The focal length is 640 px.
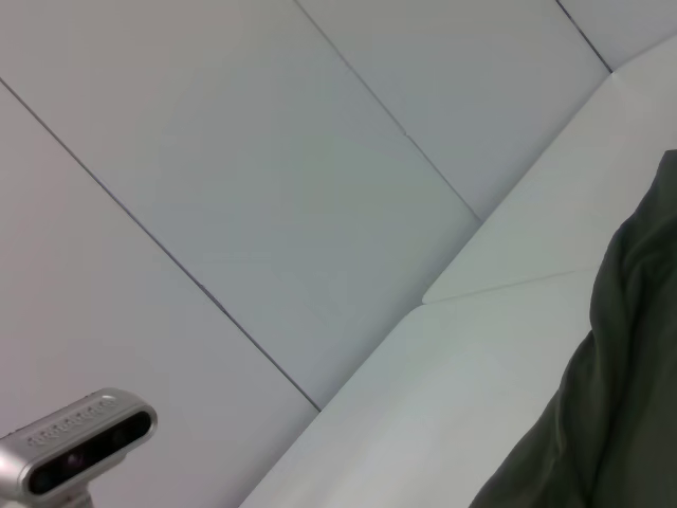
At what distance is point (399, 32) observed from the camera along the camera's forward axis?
0.958m

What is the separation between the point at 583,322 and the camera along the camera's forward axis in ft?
1.737

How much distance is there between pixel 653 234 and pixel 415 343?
1.096 feet

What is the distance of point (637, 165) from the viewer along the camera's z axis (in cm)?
71.2

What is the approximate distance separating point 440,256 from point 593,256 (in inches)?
14.09

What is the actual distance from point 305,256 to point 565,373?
0.463 metres

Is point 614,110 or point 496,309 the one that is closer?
point 496,309

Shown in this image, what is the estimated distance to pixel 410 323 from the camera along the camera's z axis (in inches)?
33.81

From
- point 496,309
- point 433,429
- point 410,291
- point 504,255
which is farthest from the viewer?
point 410,291

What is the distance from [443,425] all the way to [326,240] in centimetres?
38.1

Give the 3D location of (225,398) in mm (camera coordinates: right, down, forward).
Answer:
(-150, 178, 815)

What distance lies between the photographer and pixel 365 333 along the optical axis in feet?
2.954

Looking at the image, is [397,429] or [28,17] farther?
[28,17]

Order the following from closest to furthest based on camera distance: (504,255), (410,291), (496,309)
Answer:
(496,309) < (504,255) < (410,291)

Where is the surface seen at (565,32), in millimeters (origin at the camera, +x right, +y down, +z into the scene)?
(369, -377, 1081)

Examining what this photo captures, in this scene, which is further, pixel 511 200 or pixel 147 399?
pixel 511 200

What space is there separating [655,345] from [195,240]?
0.556 m

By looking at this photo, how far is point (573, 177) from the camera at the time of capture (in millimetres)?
840

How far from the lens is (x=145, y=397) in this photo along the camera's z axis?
777 millimetres

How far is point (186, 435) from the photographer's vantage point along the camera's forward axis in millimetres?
793

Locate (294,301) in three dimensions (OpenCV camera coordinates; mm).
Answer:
(-67, 58, 862)

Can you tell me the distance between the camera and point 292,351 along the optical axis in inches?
33.70

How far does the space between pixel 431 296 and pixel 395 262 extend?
76mm
